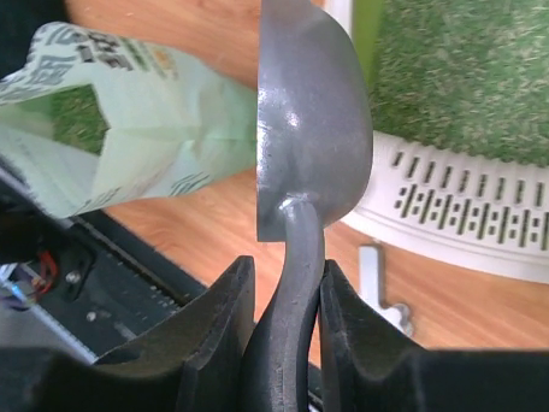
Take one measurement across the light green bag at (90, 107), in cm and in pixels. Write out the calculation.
Physical size ≈ 10.7 cm
Endpoints: (75, 26), (109, 203)
Size in pixels = √((109 - 75)² + (203 - 26)²) = 180 px
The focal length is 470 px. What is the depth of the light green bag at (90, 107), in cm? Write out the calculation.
Distance from the camera = focal length × physical size / size in pixels = 470 × 10.7 / 180 = 27.9 cm
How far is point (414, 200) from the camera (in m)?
0.330
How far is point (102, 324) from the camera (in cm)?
54.6
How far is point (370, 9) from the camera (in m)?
0.400
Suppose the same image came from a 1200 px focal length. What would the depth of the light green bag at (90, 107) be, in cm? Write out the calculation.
Distance from the camera = focal length × physical size / size in pixels = 1200 × 10.7 / 180 = 71.3 cm
